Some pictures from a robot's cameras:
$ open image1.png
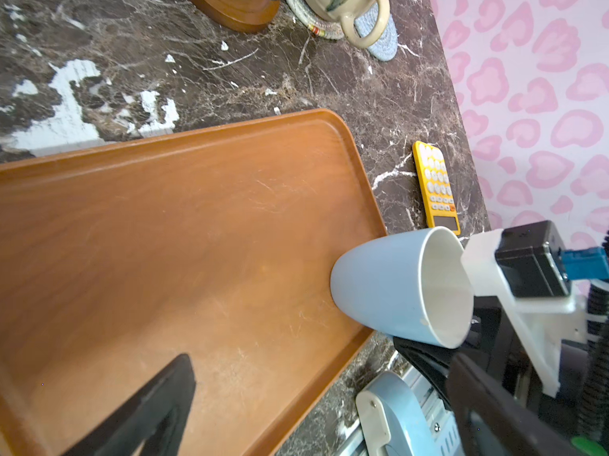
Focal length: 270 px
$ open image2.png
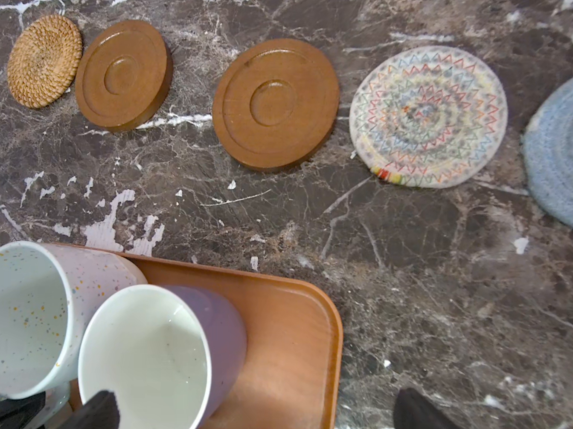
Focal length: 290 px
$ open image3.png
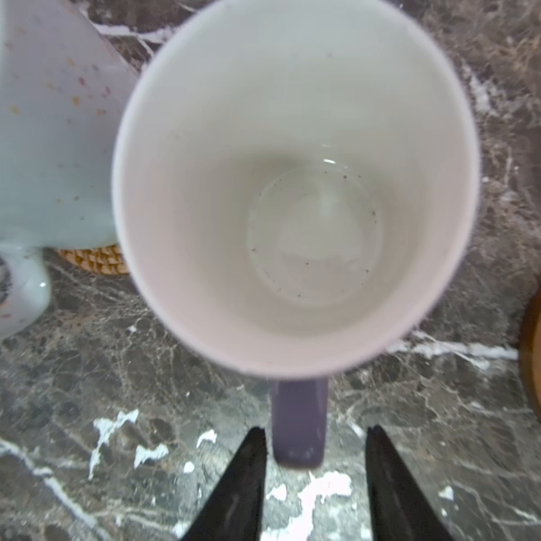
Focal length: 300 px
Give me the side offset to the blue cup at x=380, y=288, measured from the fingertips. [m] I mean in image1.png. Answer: 0.050 meters to the right
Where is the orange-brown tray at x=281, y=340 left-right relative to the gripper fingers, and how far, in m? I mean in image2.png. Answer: 0.024 meters to the right
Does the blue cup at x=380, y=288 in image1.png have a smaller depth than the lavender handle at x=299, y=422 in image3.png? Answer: nope
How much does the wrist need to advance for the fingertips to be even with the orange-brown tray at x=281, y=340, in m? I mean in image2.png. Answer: 0.108 meters
